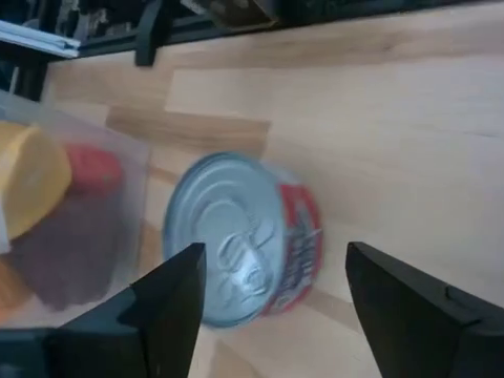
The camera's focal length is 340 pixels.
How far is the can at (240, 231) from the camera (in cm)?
17.6
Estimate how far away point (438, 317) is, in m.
0.06
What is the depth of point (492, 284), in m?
0.12
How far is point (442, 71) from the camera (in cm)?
14.1
